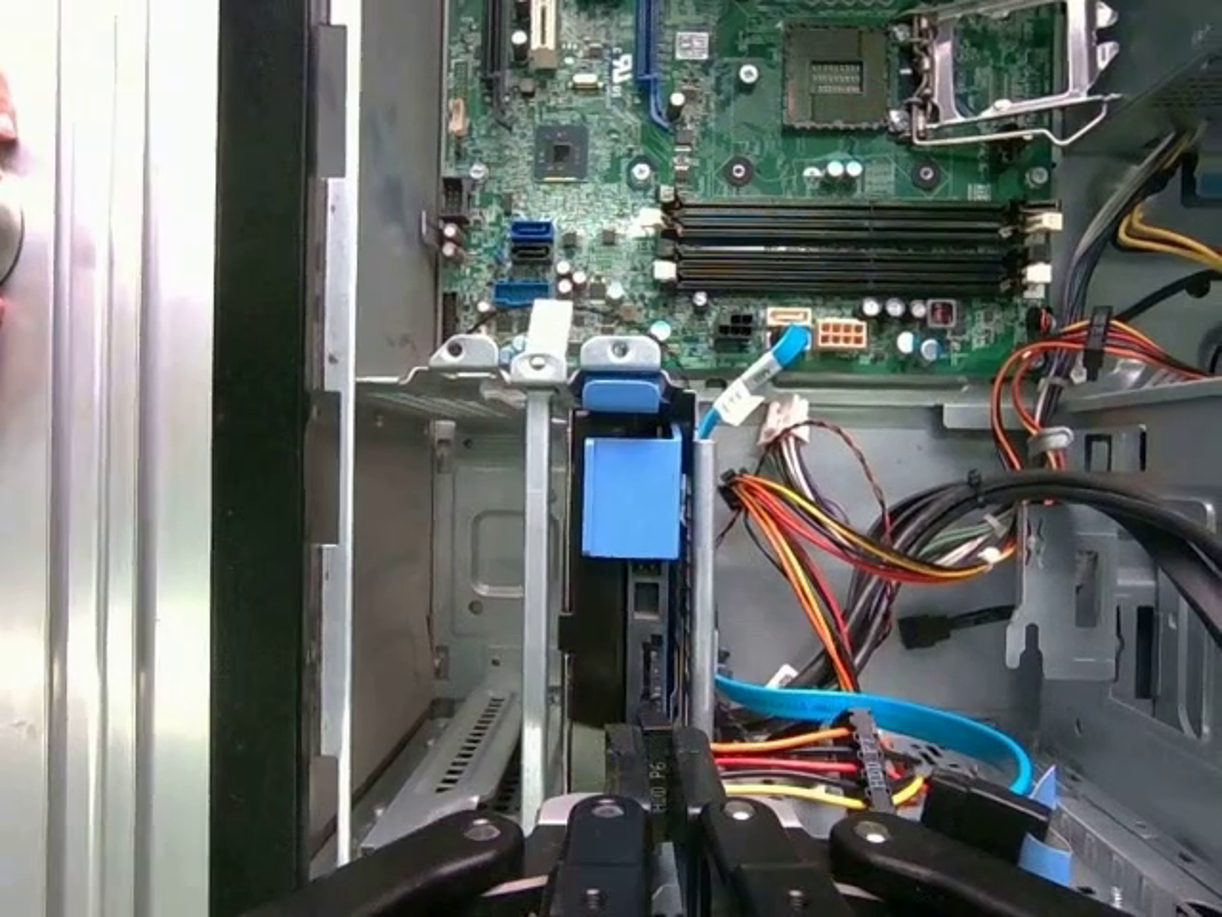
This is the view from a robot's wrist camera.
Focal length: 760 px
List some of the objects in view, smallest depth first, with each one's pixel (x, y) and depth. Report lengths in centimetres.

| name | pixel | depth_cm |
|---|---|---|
| multicolored wire bundle | [804, 767] | 16.4 |
| black cable bundle | [1186, 551] | 21.0 |
| multicolored wire bundle | [779, 507] | 25.1 |
| multicolored wire bundle | [1123, 341] | 26.0 |
| black RAM slot | [1003, 213] | 29.2 |
| black RAM slot | [915, 285] | 29.3 |
| black RAM slot | [860, 235] | 29.5 |
| metal CPU socket bracket | [936, 117] | 29.5 |
| black RAM slot | [831, 277] | 29.5 |
| black RAM slot | [699, 222] | 29.6 |
| black RAM slot | [688, 255] | 29.6 |
| black RAM slot | [783, 272] | 29.7 |
| green motherboard | [707, 178] | 30.2 |

